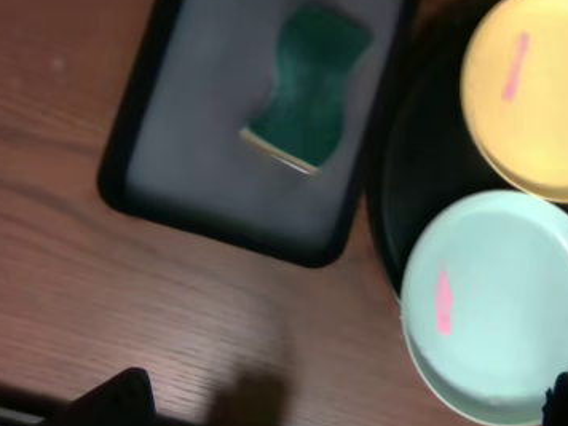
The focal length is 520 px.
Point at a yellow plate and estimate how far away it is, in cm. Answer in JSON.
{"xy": [565, 94], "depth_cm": 45.0}
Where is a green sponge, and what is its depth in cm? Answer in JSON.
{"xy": [321, 45], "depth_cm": 39.8}
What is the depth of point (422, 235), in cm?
43.5
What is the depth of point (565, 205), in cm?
45.2
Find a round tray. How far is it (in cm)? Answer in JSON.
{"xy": [431, 171], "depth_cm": 43.8}
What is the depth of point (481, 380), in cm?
42.5
